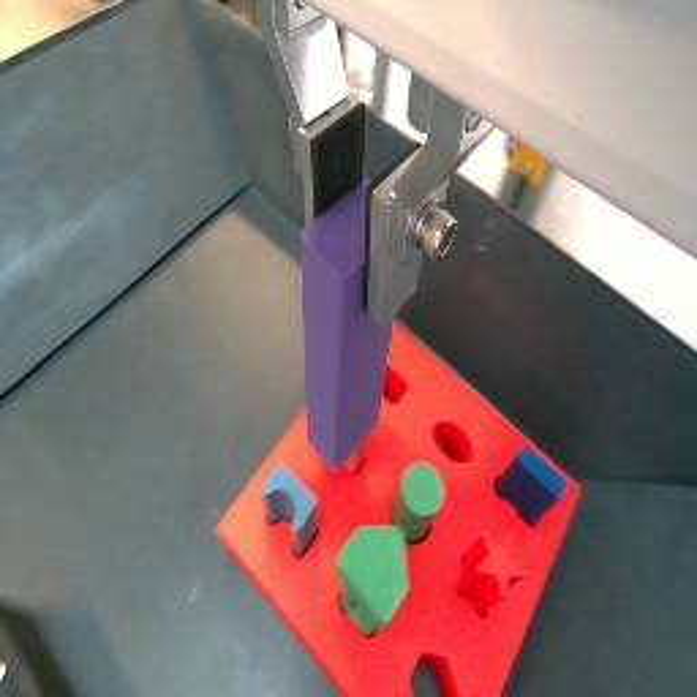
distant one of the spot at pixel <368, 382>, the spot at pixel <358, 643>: the spot at pixel <358, 643>
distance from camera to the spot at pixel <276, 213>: 578 mm
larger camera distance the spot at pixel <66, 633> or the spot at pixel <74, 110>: the spot at pixel <74, 110>
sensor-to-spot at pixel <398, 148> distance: 436 mm
